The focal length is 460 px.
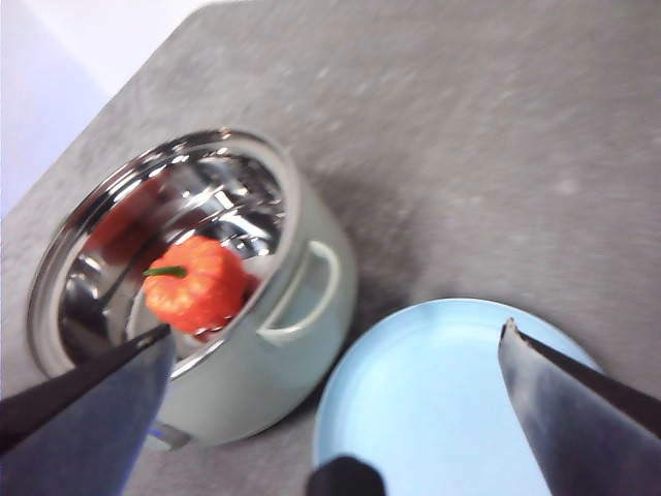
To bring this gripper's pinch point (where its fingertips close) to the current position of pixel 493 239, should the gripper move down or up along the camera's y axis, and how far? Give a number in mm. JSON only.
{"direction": "up", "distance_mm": 32}

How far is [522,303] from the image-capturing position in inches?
14.08

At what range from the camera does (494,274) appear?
0.38m

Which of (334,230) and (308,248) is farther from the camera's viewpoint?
(334,230)

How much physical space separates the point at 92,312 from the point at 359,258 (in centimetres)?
23.2

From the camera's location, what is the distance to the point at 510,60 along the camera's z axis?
50.6cm

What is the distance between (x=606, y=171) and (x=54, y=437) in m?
0.43

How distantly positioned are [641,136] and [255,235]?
13.77 inches

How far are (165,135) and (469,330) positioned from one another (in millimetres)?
535

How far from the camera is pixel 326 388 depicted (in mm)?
352

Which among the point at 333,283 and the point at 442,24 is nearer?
the point at 333,283

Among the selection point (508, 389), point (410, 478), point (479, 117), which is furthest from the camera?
point (479, 117)

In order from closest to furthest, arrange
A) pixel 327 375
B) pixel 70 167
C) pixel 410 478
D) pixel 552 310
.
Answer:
pixel 410 478 → pixel 552 310 → pixel 327 375 → pixel 70 167

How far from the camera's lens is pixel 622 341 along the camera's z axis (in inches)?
12.52

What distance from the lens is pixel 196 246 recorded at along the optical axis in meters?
0.38

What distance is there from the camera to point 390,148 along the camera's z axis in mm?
500

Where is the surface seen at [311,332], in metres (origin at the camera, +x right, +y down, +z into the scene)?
(-0.018, 0.057, 0.312)

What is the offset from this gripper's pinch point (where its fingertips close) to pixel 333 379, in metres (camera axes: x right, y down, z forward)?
(-0.004, 0.075, 0.220)

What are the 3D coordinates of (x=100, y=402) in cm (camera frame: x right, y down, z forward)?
(-3.9, 2.5, 7.7)

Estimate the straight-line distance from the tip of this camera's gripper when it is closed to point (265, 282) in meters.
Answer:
0.16

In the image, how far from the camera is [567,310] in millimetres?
343

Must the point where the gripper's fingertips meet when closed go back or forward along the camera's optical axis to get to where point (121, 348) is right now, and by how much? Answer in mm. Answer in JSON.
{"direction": "back", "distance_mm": 43}

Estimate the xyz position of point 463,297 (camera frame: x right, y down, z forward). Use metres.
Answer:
(0.101, 0.041, 0.378)

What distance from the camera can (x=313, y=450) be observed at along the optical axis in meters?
0.34

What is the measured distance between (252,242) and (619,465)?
41.2cm

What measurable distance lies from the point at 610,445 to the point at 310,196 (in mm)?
297

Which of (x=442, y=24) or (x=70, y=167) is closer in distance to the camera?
(x=442, y=24)
